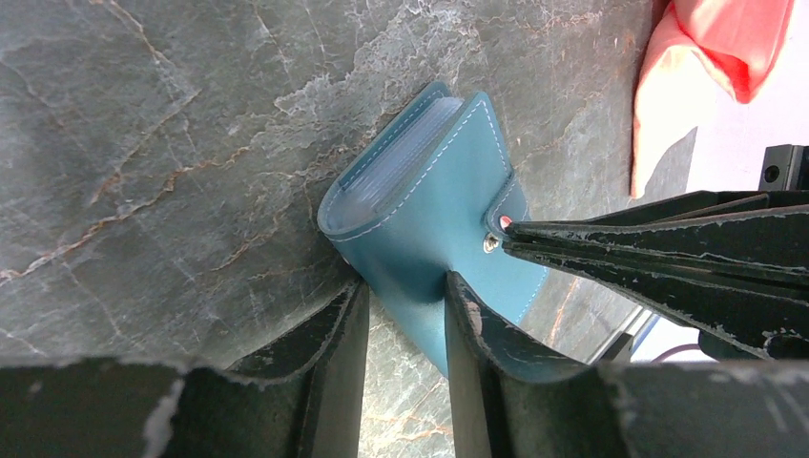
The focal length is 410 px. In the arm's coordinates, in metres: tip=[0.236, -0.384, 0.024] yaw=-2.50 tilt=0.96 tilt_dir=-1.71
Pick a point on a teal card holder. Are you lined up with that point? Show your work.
Teal card holder: at (420, 204)
Where the gripper would land, going straight down: (405, 281)
Offset right in the picture ~ -0.009 m, ignoring height (the point only appears right of the landing spot because of the viewpoint)
Offset up in the picture ~ 0.032 m
Picture right, in the arm's axes = (cos(yaw), sin(yaw)) = (cos(-2.50), sin(-2.50)) = (-0.801, -0.598)
Picture up, in the arm's axes = (-sin(yaw), cos(yaw)) = (0.598, -0.801)
Move = offset right * picture right + offset up * picture up = -0.009 * (-0.801, -0.598) + 0.032 * (0.598, -0.801) = (0.026, -0.020) m
New position = tip + move = (0.236, -0.384) + (0.026, -0.020) = (0.262, -0.404) m
Length of the move = sqrt(0.026**2 + (-0.020)**2) = 0.033 m
Lined up (within 0.02 m)? 0.033 >= 0.02, so no
